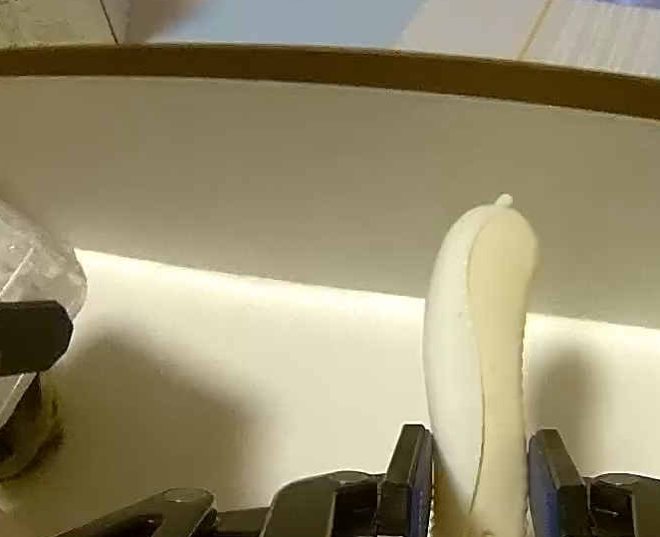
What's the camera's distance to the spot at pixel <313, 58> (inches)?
The spot at pixel <313, 58> sits about 8.3 in away.
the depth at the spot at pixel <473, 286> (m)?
Looks like 0.159 m.
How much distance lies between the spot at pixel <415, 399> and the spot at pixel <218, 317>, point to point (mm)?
Around 90 mm, point to point.
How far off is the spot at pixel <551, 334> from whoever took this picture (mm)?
Maybe 270 mm.
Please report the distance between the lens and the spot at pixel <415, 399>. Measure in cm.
Roughly 26.7 cm from the viewpoint.
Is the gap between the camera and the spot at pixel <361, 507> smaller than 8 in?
Yes
